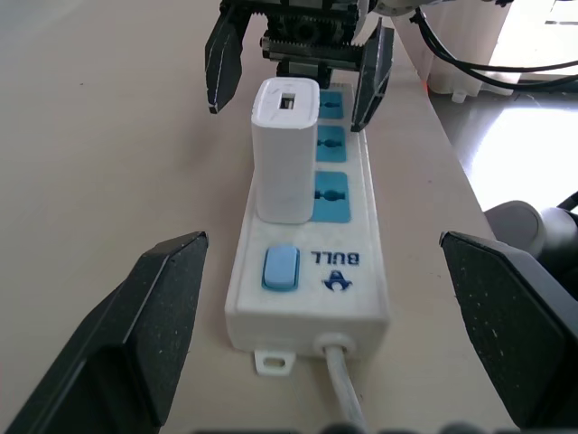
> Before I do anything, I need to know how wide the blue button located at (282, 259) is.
1.2 cm.
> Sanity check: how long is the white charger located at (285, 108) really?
5.4 cm.
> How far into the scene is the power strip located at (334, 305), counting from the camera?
11.9 cm.
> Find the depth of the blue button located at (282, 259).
12.7 cm.
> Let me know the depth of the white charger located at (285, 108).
12.0 cm.
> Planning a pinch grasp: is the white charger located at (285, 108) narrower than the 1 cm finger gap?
No.
